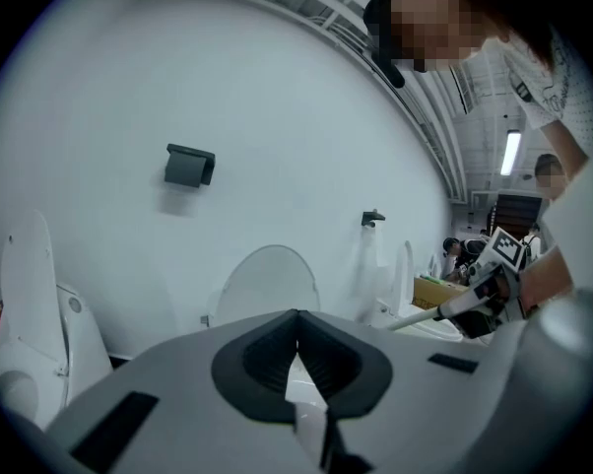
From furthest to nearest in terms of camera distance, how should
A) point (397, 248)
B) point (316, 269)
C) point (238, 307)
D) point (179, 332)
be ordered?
point (397, 248)
point (316, 269)
point (179, 332)
point (238, 307)

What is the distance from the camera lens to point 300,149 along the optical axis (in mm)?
720

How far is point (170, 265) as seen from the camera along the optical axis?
0.491 metres

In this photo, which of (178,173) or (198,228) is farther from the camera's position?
(198,228)

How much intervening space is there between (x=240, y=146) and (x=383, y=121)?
1386 millimetres

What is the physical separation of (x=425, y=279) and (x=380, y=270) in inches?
25.39

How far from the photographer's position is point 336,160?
84.4cm

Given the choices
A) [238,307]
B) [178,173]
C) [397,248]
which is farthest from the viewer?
[397,248]

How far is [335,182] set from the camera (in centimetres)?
85.7

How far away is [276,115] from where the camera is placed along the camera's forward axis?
0.629 meters

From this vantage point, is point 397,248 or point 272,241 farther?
point 397,248

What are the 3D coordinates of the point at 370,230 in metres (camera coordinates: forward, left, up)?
(1.090, -0.580, 0.055)

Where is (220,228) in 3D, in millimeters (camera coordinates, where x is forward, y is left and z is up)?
(579, 319, 38)

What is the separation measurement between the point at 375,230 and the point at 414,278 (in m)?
0.931

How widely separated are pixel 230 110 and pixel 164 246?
0.653m

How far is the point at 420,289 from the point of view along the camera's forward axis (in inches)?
48.53

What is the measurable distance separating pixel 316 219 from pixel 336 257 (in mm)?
292

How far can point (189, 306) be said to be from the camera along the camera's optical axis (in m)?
0.532

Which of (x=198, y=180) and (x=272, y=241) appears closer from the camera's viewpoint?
(x=198, y=180)

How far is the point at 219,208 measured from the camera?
0.569m

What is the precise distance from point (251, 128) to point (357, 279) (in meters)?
1.168

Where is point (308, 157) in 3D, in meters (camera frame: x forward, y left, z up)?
(0.748, -0.067, 0.432)

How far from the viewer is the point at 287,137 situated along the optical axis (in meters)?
0.674
